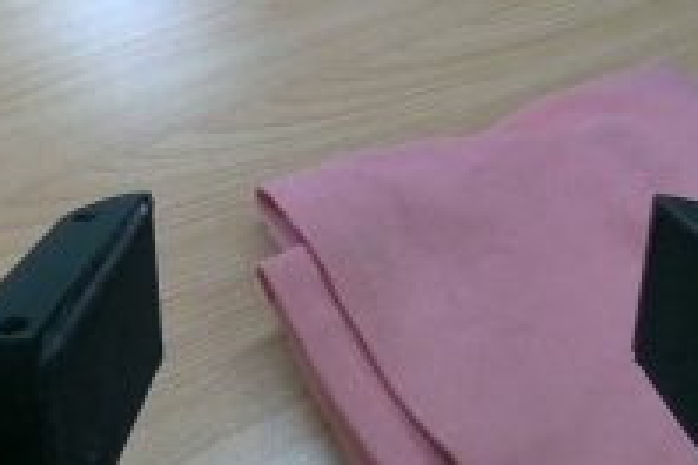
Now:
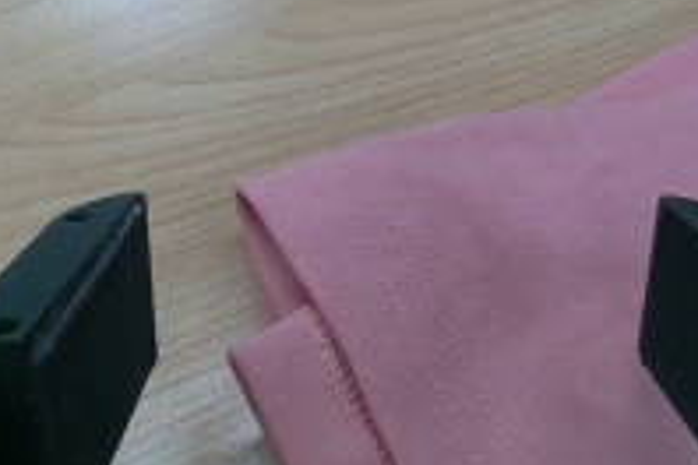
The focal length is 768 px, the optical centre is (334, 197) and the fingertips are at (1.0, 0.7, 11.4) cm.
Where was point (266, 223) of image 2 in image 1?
[277, 203]
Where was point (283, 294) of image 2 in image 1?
[288, 242]
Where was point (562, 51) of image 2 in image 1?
[468, 108]
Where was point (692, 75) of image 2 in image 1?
[545, 118]
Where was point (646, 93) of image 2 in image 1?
[515, 129]
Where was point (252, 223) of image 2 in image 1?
[266, 207]
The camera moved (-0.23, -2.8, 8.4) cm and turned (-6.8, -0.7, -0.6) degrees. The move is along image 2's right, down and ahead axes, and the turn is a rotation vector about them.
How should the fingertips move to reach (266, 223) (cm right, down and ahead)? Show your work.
Same point in image 1: (277, 203)
Lens distortion: small
Without the rotation = (277, 203) rotated by (6.8, 0.7, 0.6) degrees = (287, 111)
Shift in y = 111 - 223 = -112 px
Pixels from centre = 111 - 197 = -86 px
Depth = (focal length * move down - pixels from centre * move ahead) / shift = (768 * (-2.8) - (-86) * 8.4) / (-112) = (-2150.4 - (-722.4)) / (-112) = -1428 / (-112) = 12.8 cm
Right of the camera = (x - centre x) * depth / focal length = (266 - 334) * 12.8 / 768 = -1.1 cm
Down from the camera = (y - centre y) * depth / focal length = (223 - 197) * 12.8 / 768 = 0.4 cm
From the fingertips = (right, down, depth) - fingertips = (-1.1, 0.4, 12.8) - (1.0, 0.7, 11.4) = (-2.1, -0.3, 1.4) cm
Is that point where the fingertips would close? maybe
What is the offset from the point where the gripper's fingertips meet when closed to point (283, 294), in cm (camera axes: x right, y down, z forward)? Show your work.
Same point in image 1: (288, 242)
Lens distortion: small
Without the rotation = (288, 242) rotated by (6.8, 0.7, 0.6) degrees = (297, 150)
Shift in y = 150 - 294 = -144 px
Pixels from centre = 150 - 197 = -47 px
Depth = (focal length * move down - pixels from centre * move ahead) / shift = (768 * (-2.8) - (-47) * 8.4) / (-144) = (-2150.4 - (-394.8)) / (-144) = -1755.6 / (-144) = 12.2 cm
Right of the camera = (x - centre x) * depth / focal length = (283 - 334) * 12.2 / 768 = -0.8 cm
Down from the camera = (y - centre y) * depth / focal length = (294 - 197) * 12.2 / 768 = 1.5 cm
From the fingertips = (right, down, depth) - fingertips = (-0.8, 1.5, 12.2) - (1.0, 0.7, 11.4) = (-1.8, 0.8, 0.8) cm
Is that point where the fingertips would close? maybe
